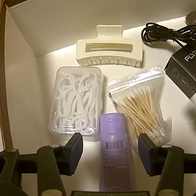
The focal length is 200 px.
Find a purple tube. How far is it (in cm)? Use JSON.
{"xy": [114, 149], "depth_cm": 20.2}
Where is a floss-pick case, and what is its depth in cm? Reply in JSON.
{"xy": [75, 104], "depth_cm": 22.7}
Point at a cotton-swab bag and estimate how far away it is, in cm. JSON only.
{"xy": [140, 104], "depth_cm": 22.8}
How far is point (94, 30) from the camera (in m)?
0.27
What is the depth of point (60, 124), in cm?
21.8
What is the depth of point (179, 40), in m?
0.23
